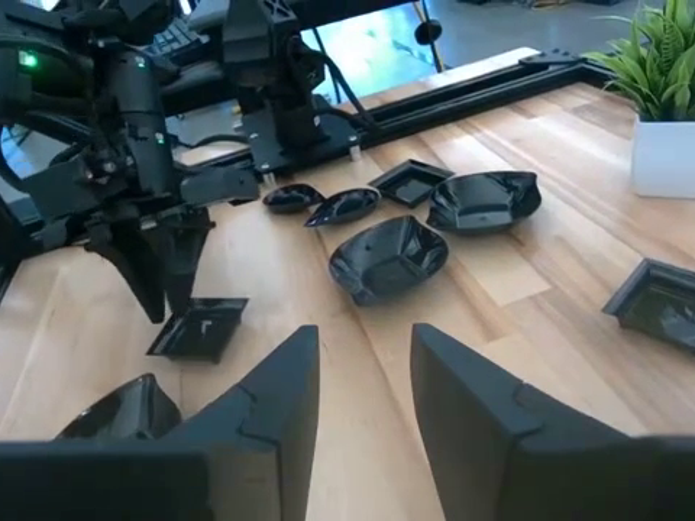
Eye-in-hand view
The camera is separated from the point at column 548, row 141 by 505 mm.
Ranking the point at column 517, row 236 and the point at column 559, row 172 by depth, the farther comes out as the point at column 559, row 172.
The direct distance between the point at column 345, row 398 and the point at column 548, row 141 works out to 366 mm.
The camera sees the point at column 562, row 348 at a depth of 297 mm.
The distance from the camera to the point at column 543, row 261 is 361 mm.
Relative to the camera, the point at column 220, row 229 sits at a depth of 496 mm.
